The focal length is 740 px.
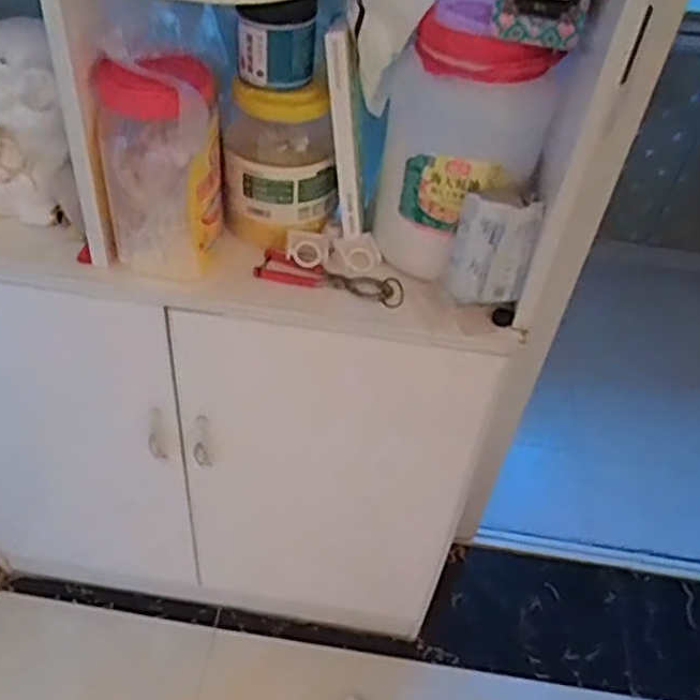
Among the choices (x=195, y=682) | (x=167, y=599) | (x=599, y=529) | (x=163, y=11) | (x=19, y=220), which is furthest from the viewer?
(x=599, y=529)

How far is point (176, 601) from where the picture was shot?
1.402 m

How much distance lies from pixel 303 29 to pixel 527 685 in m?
1.155

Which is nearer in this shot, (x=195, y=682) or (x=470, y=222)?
(x=470, y=222)

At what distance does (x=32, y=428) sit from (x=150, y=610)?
0.468 m

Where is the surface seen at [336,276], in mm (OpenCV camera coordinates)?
(-17, -86, 884)

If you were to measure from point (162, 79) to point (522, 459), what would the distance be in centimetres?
130.7

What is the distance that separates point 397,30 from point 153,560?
97.7 cm

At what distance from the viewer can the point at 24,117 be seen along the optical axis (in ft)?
2.709

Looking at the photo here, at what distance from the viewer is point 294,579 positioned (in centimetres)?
127.6

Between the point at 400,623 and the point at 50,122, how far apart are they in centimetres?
100.7

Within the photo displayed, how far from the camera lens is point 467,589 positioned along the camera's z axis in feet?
4.837

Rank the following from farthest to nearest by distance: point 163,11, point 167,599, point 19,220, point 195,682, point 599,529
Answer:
point 599,529 → point 167,599 → point 195,682 → point 19,220 → point 163,11

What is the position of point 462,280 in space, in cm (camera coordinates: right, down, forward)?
(12.3, -7.5, 83.0)

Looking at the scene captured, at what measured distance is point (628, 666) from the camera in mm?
1391

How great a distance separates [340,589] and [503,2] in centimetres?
95.8

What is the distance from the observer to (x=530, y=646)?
1.418 m

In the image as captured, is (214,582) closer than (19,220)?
No

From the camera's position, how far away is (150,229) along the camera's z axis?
81.7 cm

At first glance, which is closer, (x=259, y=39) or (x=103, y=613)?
(x=259, y=39)

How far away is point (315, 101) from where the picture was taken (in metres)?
0.809

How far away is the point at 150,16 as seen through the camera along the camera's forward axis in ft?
2.497

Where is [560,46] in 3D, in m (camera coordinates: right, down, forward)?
(0.192, -0.277, 0.713)
